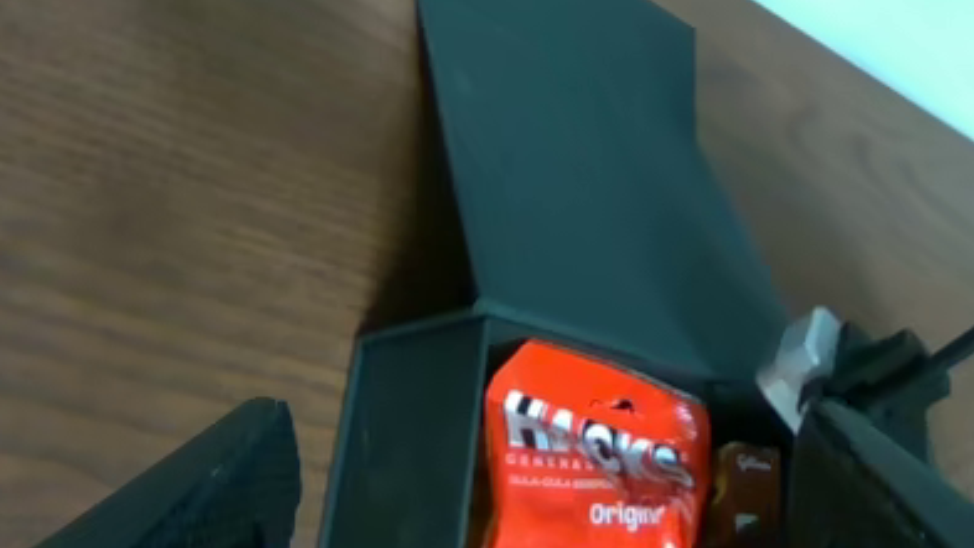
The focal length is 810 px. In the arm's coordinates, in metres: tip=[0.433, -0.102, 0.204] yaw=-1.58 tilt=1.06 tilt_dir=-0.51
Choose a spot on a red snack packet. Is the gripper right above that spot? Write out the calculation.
Red snack packet: at (596, 432)
Going straight down, the gripper lands at: (77, 474)
Offset right in the image ≈ 0.152 m
Offset up in the image ≈ 0.019 m
Image right, in the arm's axes = (cos(yaw), sin(yaw)) = (cos(-1.58), sin(-1.58)) = (-0.009, -1.000)
Image up, in the arm's axes = (-sin(yaw), cos(yaw)) = (1.000, -0.009)
Move = offset right × image right + offset up × image up = 0.152 × (-0.009, -1.000) + 0.019 × (1.000, -0.009) = (0.018, -0.152) m
Target = tip + move = (0.433, -0.102) + (0.018, -0.152) = (0.451, -0.254) m
Length of the move = √(0.018² + (-0.152)²) = 0.153 m
Lined up (within 0.02 m)? 0.153 ≥ 0.02, so no
